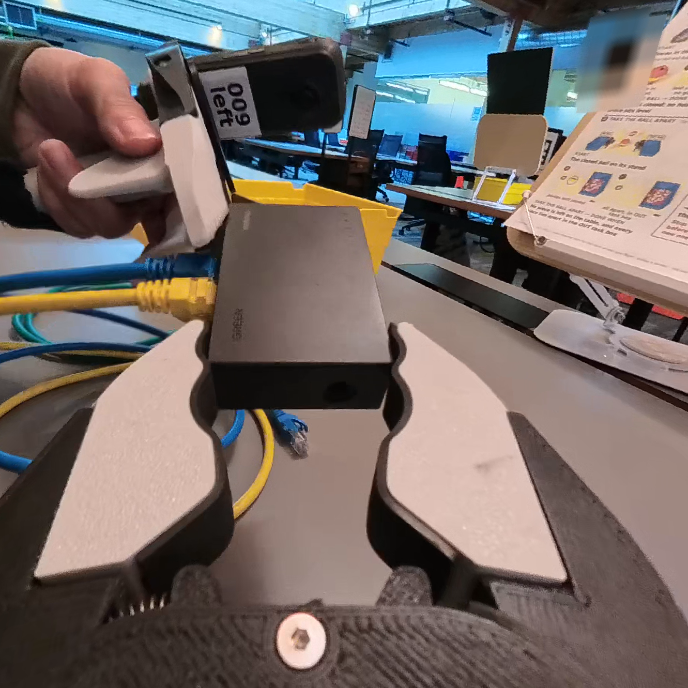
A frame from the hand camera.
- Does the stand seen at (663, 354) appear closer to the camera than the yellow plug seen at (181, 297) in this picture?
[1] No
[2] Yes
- [1]
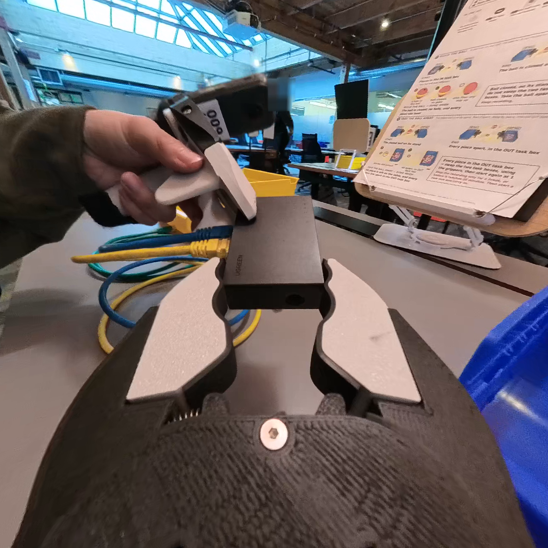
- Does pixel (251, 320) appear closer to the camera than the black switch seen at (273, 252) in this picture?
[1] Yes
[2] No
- [2]
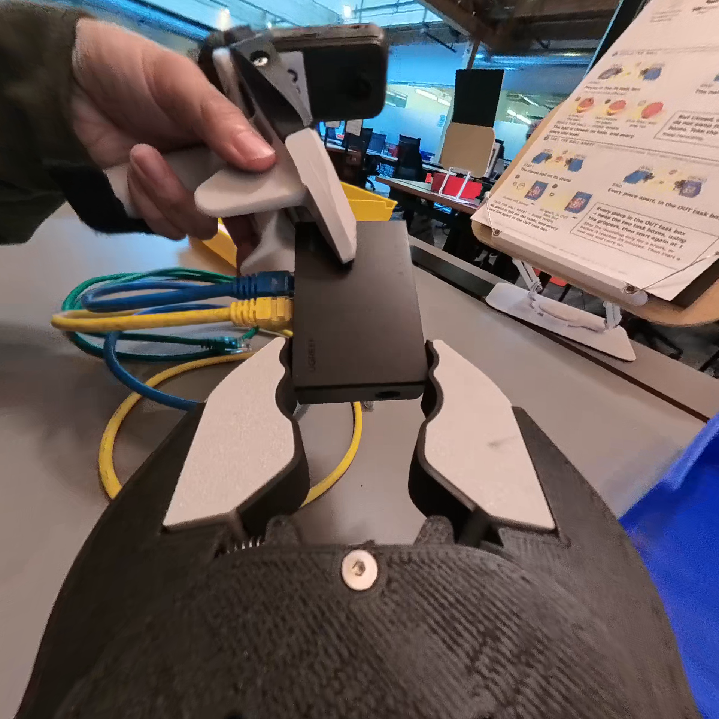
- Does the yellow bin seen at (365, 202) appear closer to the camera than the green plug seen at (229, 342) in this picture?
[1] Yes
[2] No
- [2]
